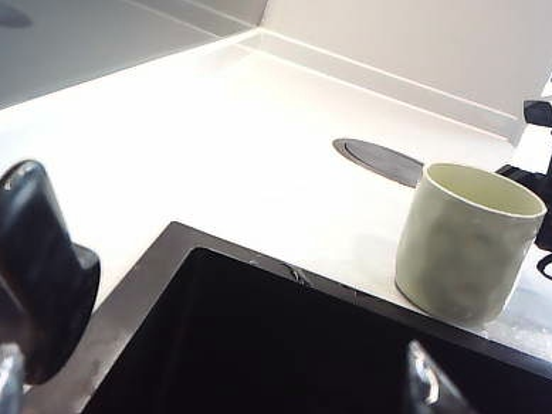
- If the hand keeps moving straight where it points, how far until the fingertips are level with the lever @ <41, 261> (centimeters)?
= 5.3
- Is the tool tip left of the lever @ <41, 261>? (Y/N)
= N
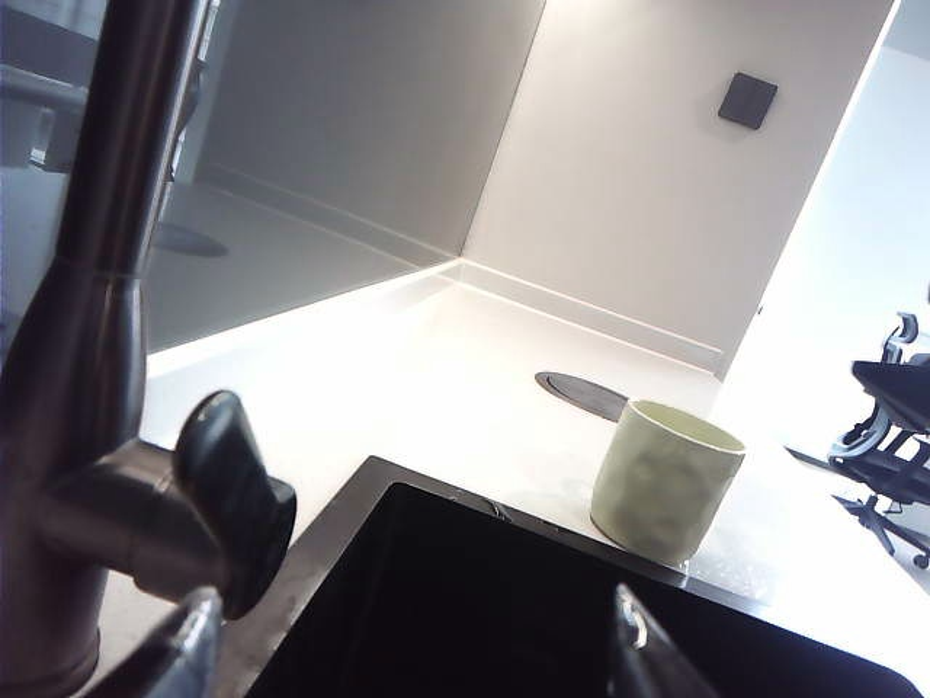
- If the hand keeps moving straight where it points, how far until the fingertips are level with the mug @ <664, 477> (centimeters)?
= 29.3
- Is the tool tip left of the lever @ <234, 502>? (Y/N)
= N
